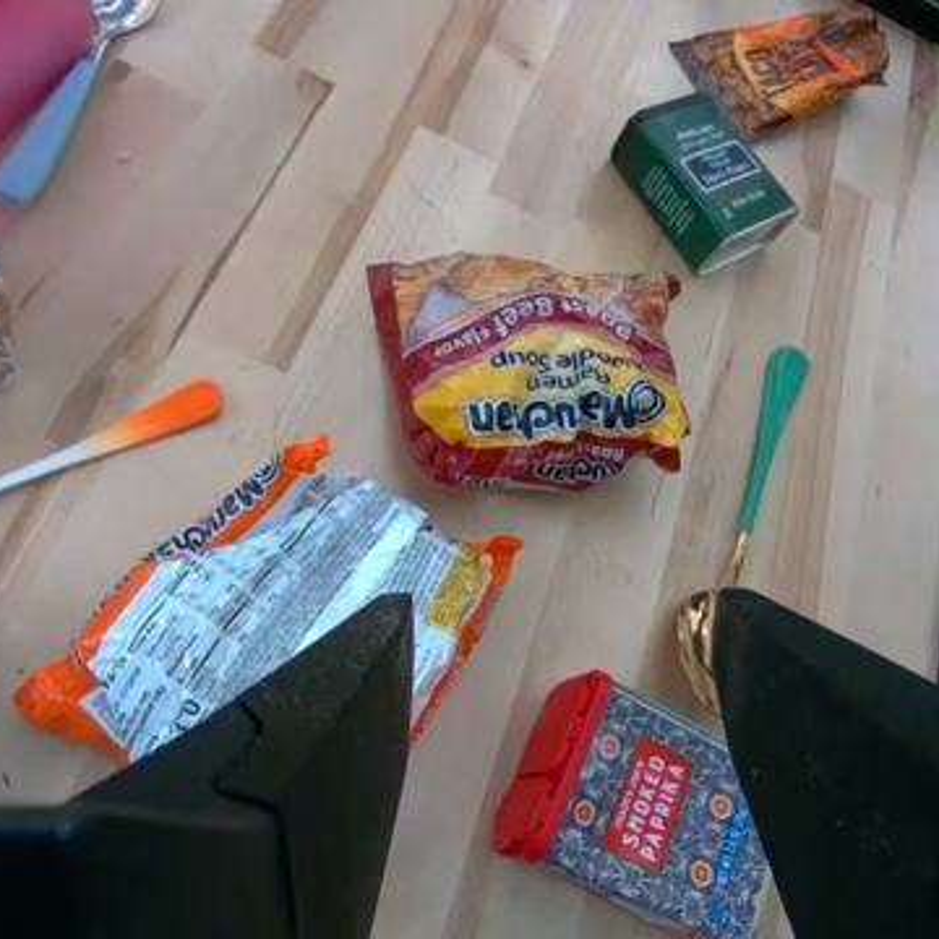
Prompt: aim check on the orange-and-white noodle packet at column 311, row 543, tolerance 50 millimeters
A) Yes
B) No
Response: B)

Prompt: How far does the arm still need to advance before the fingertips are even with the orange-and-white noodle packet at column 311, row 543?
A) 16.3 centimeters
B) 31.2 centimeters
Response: A)

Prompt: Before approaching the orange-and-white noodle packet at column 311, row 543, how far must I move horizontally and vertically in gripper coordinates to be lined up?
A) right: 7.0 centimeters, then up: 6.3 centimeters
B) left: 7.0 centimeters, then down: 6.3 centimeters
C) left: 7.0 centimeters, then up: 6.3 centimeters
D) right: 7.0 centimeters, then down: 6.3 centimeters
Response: B)

